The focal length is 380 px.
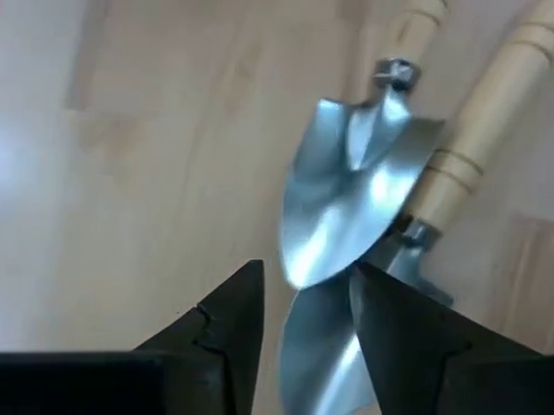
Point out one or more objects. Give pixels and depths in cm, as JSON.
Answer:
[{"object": "silver trowel blade", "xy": [356, 189], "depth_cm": 12.0}]

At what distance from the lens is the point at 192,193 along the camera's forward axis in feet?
0.472

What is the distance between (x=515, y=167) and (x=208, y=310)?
116 millimetres

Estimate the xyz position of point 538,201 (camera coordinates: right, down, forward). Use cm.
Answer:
(8.9, -0.2, 12.6)

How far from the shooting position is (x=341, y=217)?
12.0 centimetres

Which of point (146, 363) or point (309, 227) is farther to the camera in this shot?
point (309, 227)

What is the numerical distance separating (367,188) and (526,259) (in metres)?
0.061

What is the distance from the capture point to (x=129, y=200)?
0.147 metres

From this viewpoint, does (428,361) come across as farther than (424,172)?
No

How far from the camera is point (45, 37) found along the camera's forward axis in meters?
0.160

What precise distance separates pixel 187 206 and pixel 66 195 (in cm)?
5.2

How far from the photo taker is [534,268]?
124 millimetres

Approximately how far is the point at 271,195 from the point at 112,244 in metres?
0.066

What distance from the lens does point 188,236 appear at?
142 millimetres

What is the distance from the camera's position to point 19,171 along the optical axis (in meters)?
0.155

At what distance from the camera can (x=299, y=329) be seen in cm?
12.2

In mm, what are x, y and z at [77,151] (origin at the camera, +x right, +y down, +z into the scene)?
(-82, -23, 152)
